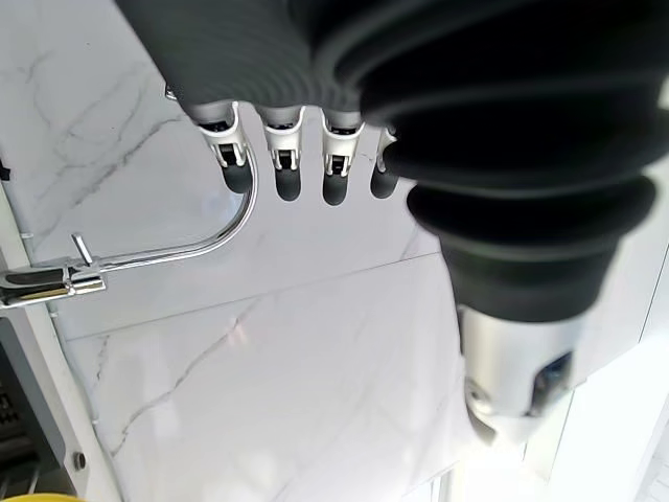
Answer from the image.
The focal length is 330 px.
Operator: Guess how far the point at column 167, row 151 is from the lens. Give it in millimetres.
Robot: 494 mm
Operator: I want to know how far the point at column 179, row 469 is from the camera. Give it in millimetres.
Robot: 643 mm
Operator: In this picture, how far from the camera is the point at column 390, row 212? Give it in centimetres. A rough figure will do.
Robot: 74 cm
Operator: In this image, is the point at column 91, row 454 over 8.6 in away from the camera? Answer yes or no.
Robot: yes
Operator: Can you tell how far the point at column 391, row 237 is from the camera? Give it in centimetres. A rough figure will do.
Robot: 76 cm
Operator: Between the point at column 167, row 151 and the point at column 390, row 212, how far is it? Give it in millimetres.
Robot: 451 mm
